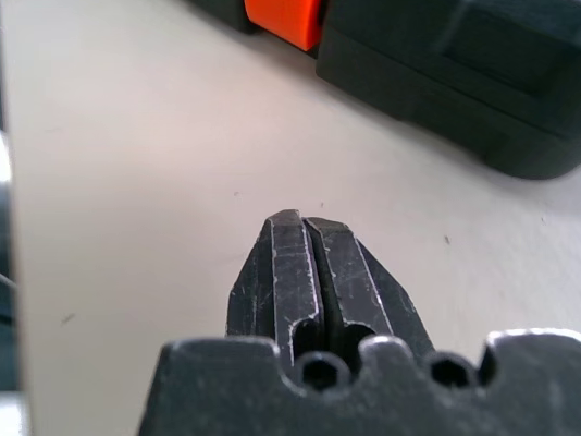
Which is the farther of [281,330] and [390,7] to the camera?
[390,7]

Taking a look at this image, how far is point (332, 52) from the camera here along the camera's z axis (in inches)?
6.49

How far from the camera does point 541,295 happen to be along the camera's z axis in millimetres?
135

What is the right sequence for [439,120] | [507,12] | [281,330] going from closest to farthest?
1. [281,330]
2. [507,12]
3. [439,120]

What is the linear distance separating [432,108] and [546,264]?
65mm

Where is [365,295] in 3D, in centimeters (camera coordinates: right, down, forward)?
(1.1, 1.2, 6.6)

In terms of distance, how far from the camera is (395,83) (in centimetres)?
15.8

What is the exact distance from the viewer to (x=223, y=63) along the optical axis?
0.174 meters

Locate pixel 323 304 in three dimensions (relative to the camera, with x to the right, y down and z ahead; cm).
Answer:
(0.5, 1.4, 6.7)

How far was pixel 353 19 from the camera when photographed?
148mm

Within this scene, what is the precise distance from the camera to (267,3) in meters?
0.161

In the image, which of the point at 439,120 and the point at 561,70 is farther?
the point at 439,120

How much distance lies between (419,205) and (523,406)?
108 millimetres

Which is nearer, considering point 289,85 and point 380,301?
point 380,301

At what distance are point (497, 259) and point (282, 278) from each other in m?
0.098

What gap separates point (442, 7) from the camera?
12.8cm

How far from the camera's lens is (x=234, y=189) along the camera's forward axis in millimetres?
145

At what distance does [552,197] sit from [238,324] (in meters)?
0.138

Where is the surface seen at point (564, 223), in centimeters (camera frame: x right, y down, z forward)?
(9.4, 0.2, 14.9)

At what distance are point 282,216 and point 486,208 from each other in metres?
0.093

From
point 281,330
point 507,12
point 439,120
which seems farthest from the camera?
point 439,120

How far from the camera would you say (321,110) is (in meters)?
0.165

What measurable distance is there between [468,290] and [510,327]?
0.015m
